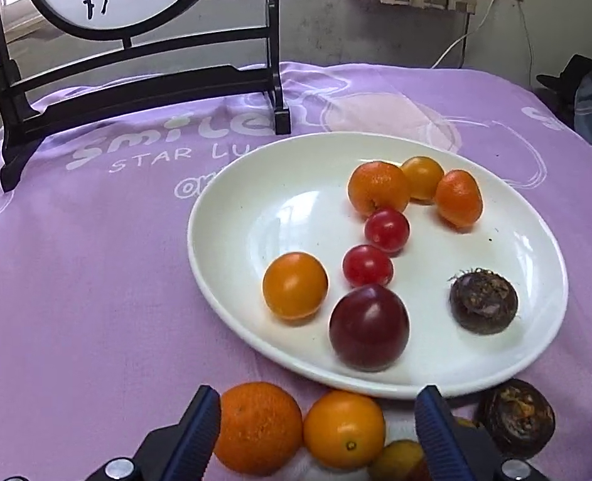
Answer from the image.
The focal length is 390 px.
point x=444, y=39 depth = 101.9 cm.
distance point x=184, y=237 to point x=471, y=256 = 21.3 cm.
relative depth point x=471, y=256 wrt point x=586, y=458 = 11.7 cm.
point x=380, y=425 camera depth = 14.7 cm.
